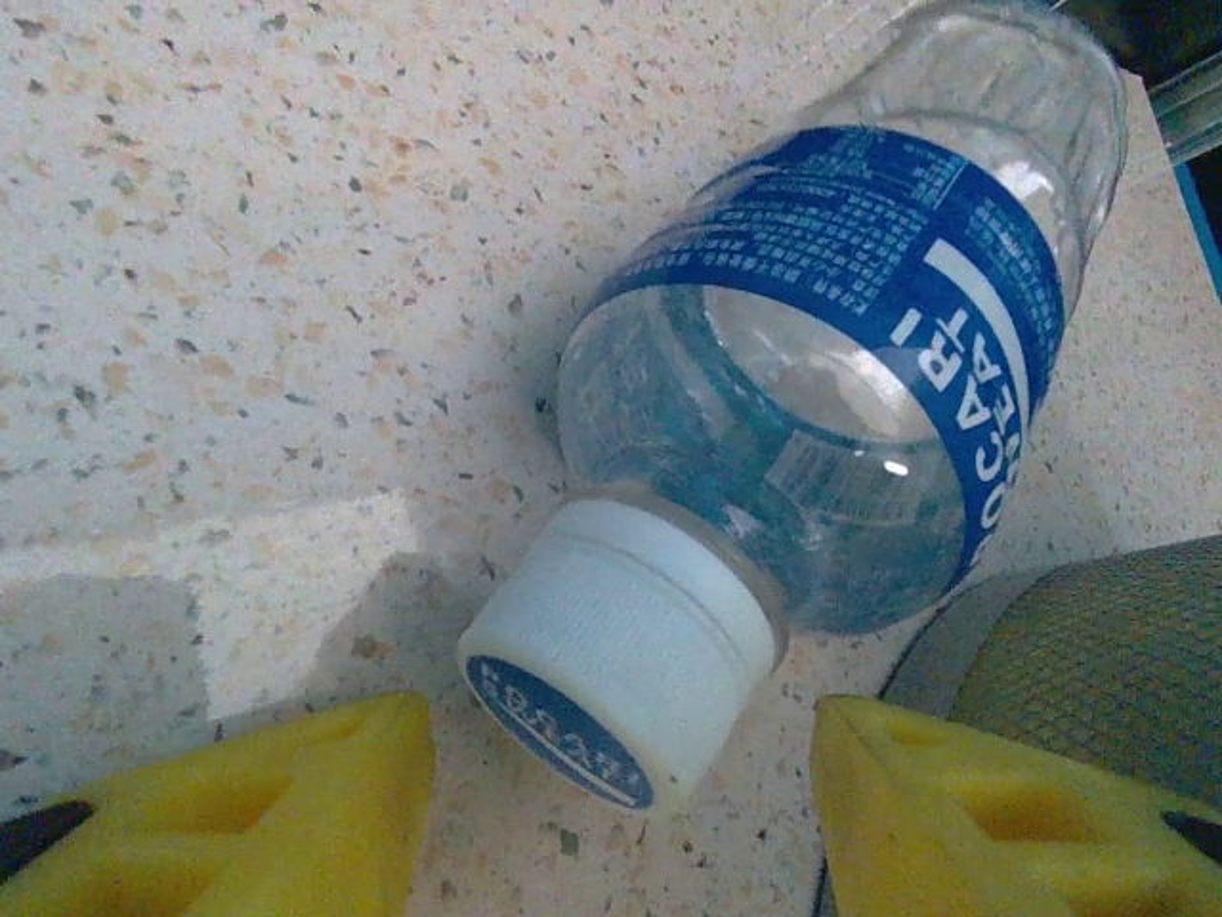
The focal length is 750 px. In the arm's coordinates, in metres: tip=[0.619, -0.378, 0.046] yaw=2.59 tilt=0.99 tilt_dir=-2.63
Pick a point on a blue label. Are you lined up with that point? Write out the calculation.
Blue label: pixel (545, 721)
Where the gripper would land if it went straight down: (620, 730)
Error right in the picture ≈ -0.014 m
Error up in the picture ≈ 0.001 m
Picture right, in the arm's axes = (cos(yaw), sin(yaw)) = (cos(2.59), sin(2.59)) = (-0.852, 0.524)
Picture up, in the arm's axes = (-sin(yaw), cos(yaw)) = (-0.524, -0.852)
Move = error right · picture right + error up · picture up = -0.014 · (-0.852, 0.524) + 0.001 · (-0.524, -0.852) = (0.011, -0.008) m
New position = tip + move = (0.619, -0.378) + (0.011, -0.008) = (0.630, -0.386) m
Length of the move = √(0.011² + (-0.008)²) = 0.014 m
Lined up (within 0.02 m)? 0.014 < 0.02, so yes
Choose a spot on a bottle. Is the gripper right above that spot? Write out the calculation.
Bottle: pixel (804, 383)
Where the gripper would land if it went straight down: (620, 730)
Error right in the picture ≈ 0.002 m
Error up in the picture ≈ 0.037 m
Picture right, in the arm's axes = (cos(yaw), sin(yaw)) = (cos(2.59), sin(2.59)) = (-0.852, 0.524)
Picture up, in the arm's axes = (-sin(yaw), cos(yaw)) = (-0.524, -0.852)
Move = error right · picture right + error up · picture up = 0.002 · (-0.852, 0.524) + 0.037 · (-0.524, -0.852) = (-0.021, -0.030) m
New position = tip + move = (0.619, -0.378) + (-0.021, -0.030) = (0.598, -0.408) m
Length of the move = √((-0.021)² + (-0.030)²) = 0.037 m
Lined up (within 0.02 m)? 0.037 ≥ 0.02, so no
